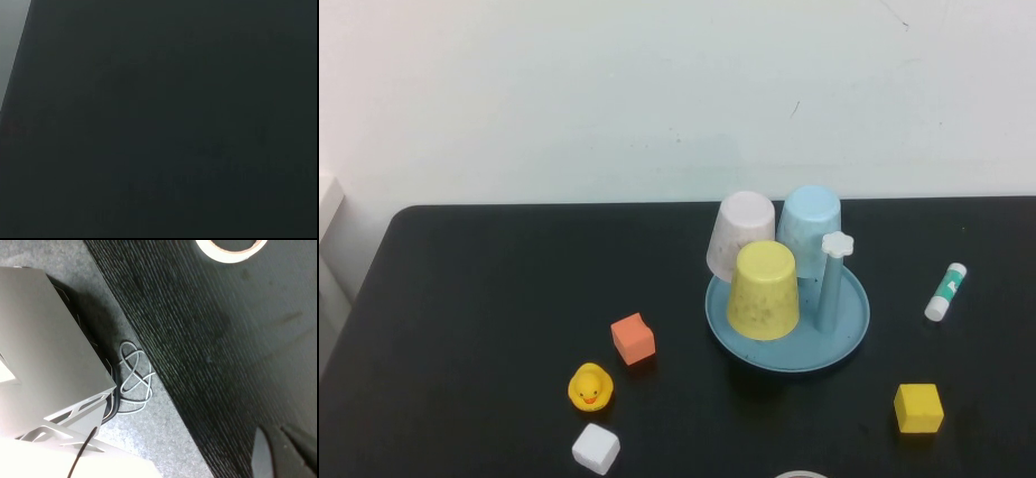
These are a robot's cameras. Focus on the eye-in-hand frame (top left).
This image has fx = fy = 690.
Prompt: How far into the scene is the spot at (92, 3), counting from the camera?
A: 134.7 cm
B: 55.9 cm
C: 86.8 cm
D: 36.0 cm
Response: B

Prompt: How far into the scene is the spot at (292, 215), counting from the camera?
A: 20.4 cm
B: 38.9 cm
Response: B

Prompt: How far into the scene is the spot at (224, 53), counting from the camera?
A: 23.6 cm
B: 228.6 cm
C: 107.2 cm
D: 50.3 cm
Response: D

